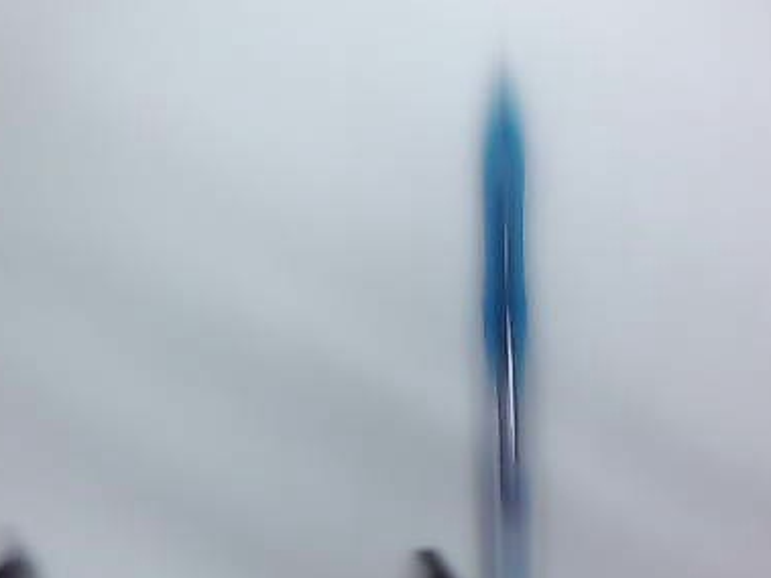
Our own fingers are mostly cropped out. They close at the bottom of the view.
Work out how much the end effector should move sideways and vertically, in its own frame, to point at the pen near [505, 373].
You'd move 53 millimeters right and 67 millimeters down.
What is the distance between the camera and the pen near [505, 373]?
About 219 millimeters from the camera.
